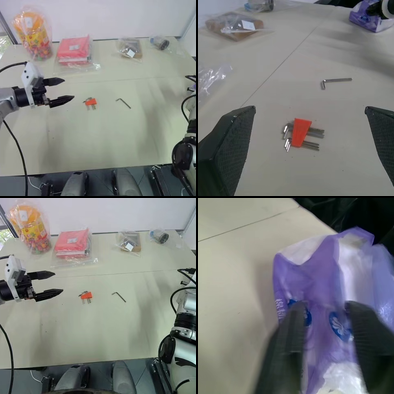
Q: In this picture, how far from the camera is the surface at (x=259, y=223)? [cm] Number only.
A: 24.2
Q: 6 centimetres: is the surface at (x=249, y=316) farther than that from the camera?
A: Yep
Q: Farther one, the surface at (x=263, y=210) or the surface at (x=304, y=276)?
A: surface at (x=263, y=210)
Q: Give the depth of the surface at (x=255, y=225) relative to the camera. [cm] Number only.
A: 23.7
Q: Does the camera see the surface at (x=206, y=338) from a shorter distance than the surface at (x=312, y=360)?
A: Nope
